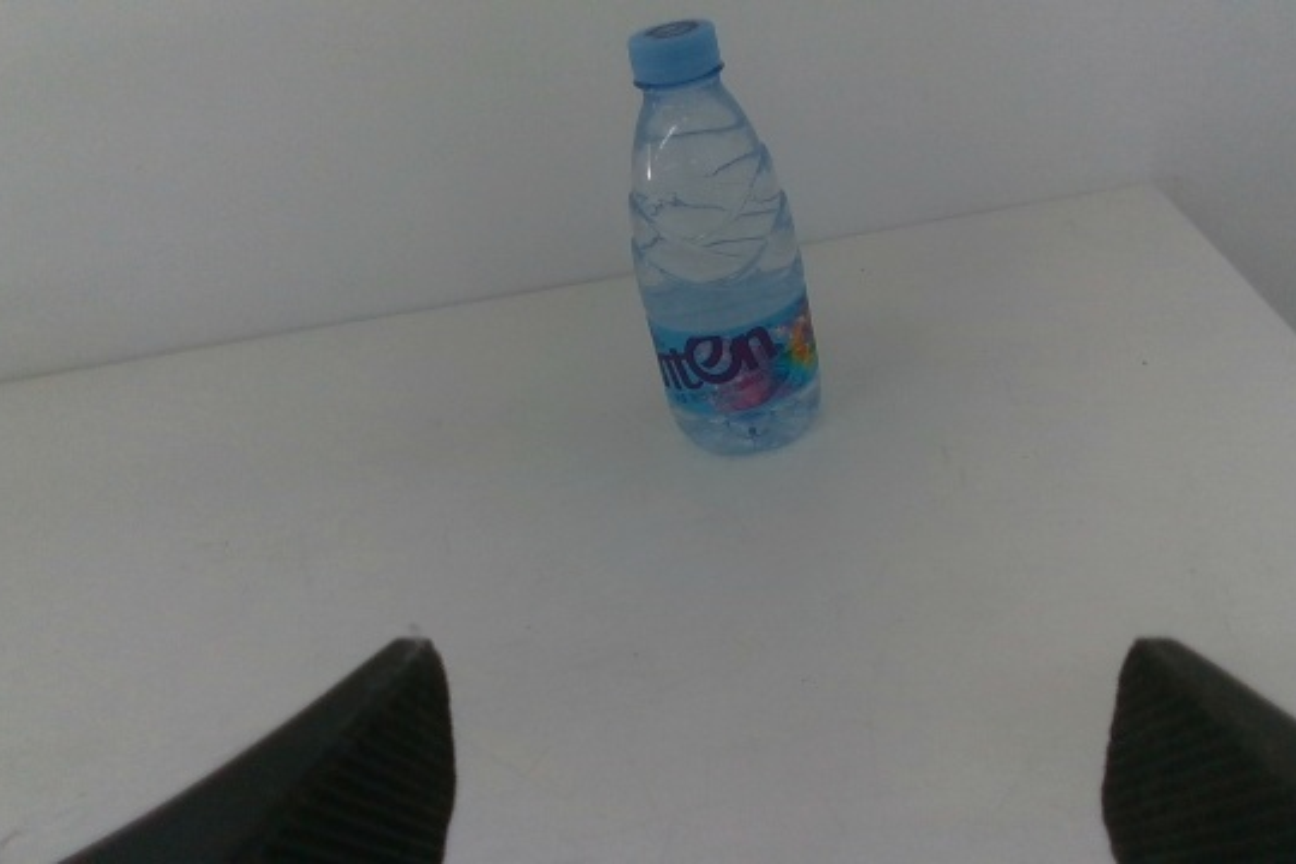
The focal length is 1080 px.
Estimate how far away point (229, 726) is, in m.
0.374
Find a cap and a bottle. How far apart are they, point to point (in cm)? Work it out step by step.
Cap: at (670, 49), depth ≈ 37.8 cm
Bottle: at (714, 238), depth ≈ 40.7 cm
Gap in the image plane ≈ 6.2 cm
Depth gap = 40.7 - 37.8 = 2.9 cm
Straight-line distance = √(gap in the image plane² + depth gap²) = √(6.2² + 2.9²) = 6.8 cm
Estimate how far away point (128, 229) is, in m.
0.637
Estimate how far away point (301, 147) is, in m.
0.612
